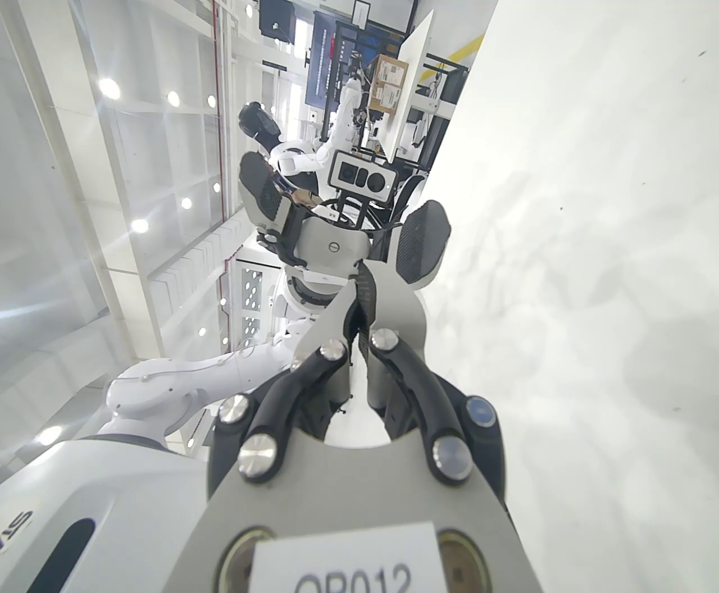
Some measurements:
Q1. How far is the point at (672, 353) away from the point at (221, 374)? Answer in feet. Answer in a sentence.
A1. A string stretched from the point at (672, 353) to the point at (221, 374) would measure 2.0 feet.

Q2. How far away does the point at (167, 484) sit from the point where this was shot? Answer in feet. Answer in a sentence.
A2. The estimated depth of the point at (167, 484) from the camera is 1.0 feet.

Q3. Find the depth of the point at (399, 15). Answer in feet. Answer in a sentence.
A3. In camera coordinates, the point at (399, 15) has a depth of 10.9 feet.

